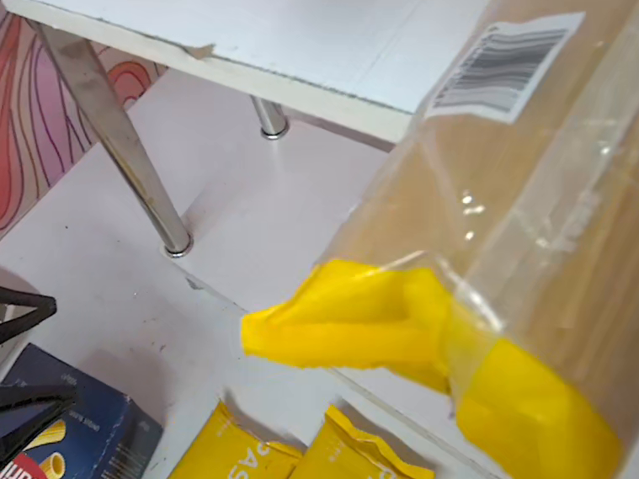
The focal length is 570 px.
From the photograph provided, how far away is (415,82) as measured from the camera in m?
0.206

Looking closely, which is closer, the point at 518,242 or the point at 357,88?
the point at 518,242

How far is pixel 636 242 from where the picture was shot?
0.130 metres

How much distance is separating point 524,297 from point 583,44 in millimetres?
68

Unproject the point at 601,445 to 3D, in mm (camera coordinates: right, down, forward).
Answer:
(49, 36, 120)

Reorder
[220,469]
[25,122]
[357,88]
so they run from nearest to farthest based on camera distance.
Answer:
[357,88] < [220,469] < [25,122]

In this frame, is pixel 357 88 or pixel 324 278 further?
pixel 357 88

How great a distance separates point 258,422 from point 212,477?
0.221 ft

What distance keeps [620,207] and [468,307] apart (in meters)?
0.037

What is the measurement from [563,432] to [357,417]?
401 millimetres

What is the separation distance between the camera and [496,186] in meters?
0.136

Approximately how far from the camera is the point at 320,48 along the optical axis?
0.226 m

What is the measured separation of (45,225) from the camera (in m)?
0.684

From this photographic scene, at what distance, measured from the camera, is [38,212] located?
27.41 inches

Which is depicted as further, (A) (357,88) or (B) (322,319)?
(A) (357,88)

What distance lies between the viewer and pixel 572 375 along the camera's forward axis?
11.9cm

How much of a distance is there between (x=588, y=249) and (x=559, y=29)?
0.207ft

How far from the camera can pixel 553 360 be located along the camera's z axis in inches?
4.66

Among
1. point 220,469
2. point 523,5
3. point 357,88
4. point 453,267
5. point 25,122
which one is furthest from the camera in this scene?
point 25,122

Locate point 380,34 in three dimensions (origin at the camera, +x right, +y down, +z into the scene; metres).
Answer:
(0.020, -0.072, 0.223)

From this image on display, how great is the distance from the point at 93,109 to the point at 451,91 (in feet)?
1.051

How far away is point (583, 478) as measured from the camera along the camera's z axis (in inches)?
4.68

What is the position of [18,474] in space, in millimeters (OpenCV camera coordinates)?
(-255, 189, 435)
